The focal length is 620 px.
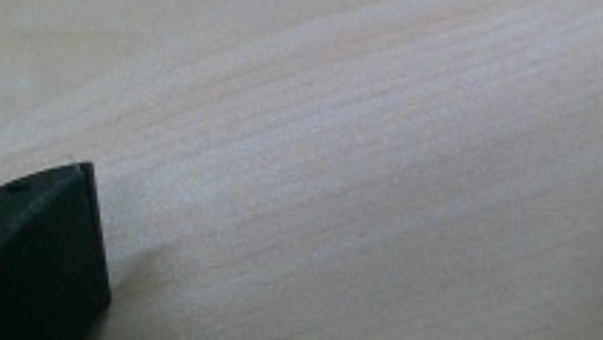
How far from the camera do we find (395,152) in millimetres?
107

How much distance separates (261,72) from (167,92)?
0.02 meters

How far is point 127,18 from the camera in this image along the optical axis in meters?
0.12

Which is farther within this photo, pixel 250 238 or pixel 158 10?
pixel 158 10

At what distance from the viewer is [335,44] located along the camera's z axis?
0.12m

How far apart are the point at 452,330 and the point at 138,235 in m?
0.05

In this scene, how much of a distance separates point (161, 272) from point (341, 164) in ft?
0.11

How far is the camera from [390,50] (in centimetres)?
11.7

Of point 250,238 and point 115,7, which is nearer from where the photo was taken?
point 250,238

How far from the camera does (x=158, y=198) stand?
10.8cm

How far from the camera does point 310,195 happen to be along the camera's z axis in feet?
0.35

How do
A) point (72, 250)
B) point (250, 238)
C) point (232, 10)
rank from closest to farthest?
point (72, 250)
point (250, 238)
point (232, 10)

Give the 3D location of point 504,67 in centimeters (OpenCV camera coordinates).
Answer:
(3.8, -1.9, 11.3)

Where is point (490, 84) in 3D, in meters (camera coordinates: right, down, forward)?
(0.035, -0.016, 0.112)

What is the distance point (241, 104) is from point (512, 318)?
0.06 metres

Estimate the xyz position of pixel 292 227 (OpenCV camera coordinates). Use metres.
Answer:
(-0.001, 0.009, 0.103)

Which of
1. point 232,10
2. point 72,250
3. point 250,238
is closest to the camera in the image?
point 72,250

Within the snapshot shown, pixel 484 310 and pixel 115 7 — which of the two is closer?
pixel 484 310

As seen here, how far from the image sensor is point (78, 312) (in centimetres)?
8.3

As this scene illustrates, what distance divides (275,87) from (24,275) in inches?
2.25

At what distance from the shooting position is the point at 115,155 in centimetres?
11.2

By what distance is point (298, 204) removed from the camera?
0.10 m

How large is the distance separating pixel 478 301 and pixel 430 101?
37mm
